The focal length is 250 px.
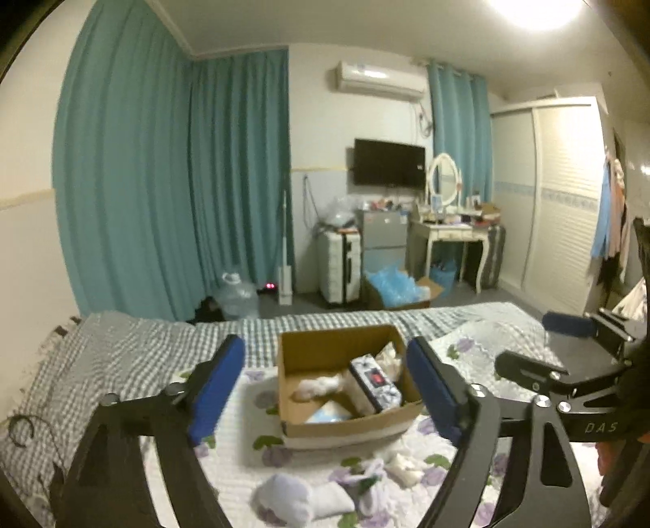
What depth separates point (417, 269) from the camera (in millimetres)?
2069

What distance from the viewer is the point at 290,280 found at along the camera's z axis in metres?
2.083

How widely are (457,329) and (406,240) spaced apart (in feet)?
4.644

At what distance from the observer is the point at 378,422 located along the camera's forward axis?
0.280m

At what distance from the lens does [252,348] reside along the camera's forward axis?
1.721 feet

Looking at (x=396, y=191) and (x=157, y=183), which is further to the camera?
(x=396, y=191)

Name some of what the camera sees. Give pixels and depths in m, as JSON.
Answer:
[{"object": "cardboard box", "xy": [321, 351], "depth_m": 0.427}]

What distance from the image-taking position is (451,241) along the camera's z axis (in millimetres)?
2152

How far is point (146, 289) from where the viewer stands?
3.436 ft

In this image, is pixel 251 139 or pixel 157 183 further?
pixel 251 139

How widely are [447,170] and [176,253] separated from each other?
2.351 metres

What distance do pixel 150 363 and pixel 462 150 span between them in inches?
106.59

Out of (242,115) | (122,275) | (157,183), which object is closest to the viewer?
(122,275)

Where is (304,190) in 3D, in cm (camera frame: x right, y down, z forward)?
(-16.1, -67.8, 199.8)

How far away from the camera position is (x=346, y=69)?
1581 mm

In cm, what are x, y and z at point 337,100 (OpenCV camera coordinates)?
(12.3, -148.9, 180.1)

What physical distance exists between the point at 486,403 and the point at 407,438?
1.167 ft

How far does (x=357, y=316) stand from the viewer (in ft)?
2.071
